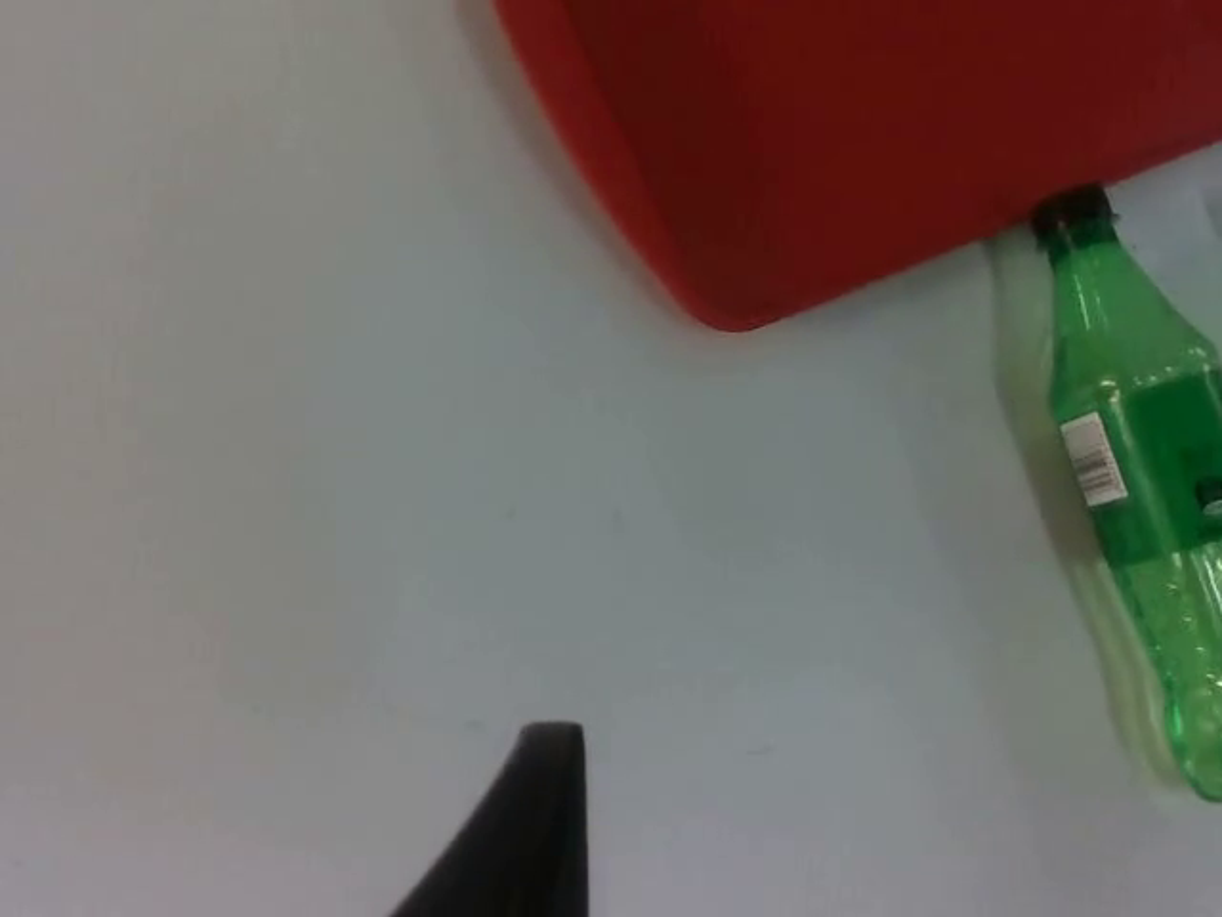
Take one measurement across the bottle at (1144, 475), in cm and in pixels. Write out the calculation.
Real size ≈ 19.6 cm
Edges: (1122, 244), (1170, 748)
Apparent size = √((1170 - 1122)² + (748 - 244)²) = 506 px
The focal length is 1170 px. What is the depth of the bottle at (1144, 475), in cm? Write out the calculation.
Distance = focal length × real size / apparent size = 1170 × 19.6 / 506 = 45.3 cm
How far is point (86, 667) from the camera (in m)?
0.371
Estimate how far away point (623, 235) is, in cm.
43.3
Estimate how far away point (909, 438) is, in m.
0.462
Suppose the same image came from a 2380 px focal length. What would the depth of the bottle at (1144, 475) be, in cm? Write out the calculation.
Distance = focal length × real size / apparent size = 2380 × 19.6 / 506 = 92.2 cm
